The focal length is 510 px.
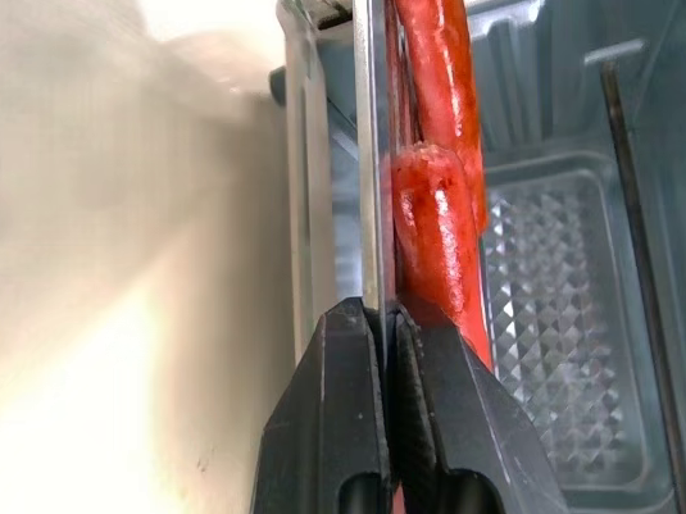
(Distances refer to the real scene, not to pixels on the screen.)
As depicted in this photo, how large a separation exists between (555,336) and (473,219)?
7.48 inches

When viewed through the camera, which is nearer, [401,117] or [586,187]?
[401,117]

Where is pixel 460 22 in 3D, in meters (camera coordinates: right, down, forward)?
(0.027, -0.055, 0.118)

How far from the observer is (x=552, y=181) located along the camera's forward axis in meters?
0.308

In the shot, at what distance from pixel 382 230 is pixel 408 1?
57 millimetres

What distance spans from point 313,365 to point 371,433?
0.015 meters

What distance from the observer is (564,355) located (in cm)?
26.0

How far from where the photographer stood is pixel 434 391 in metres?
0.064

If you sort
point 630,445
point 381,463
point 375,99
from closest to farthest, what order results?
point 381,463
point 375,99
point 630,445

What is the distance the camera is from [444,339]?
2.87 inches

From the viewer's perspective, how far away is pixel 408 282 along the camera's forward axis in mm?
96

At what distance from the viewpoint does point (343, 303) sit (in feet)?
0.301

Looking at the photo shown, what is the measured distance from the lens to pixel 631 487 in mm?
237

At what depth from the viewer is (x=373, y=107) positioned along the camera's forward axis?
0.319 feet

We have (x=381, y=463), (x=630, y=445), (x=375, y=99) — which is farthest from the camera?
(x=630, y=445)

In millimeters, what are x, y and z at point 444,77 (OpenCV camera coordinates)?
(23, -42, 118)

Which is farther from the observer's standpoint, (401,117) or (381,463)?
(401,117)

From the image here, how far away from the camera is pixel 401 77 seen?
11.4 cm

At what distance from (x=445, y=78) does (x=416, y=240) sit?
0.046 meters

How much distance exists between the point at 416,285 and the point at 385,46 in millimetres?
49

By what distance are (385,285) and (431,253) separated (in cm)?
1.2

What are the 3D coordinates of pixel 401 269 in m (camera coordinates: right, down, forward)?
(0.011, 0.002, 0.096)
